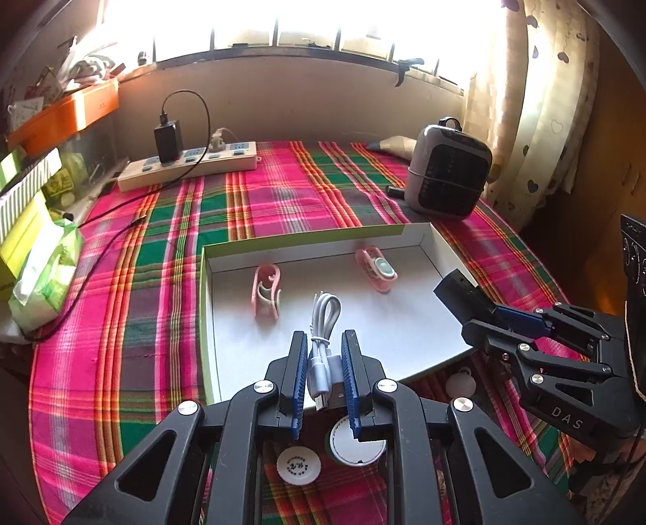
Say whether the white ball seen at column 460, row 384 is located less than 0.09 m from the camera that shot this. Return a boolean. false
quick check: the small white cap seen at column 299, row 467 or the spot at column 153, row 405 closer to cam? small white cap seen at column 299, row 467
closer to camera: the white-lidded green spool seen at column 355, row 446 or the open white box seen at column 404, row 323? white-lidded green spool
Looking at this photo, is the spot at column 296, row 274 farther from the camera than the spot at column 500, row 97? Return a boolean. false
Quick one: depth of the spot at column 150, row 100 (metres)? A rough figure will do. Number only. 0.35
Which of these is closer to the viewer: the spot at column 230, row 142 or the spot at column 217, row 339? spot at column 217, row 339
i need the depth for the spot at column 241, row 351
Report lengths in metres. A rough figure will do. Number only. 0.18
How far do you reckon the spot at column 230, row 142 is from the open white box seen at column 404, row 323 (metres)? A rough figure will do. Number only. 0.53
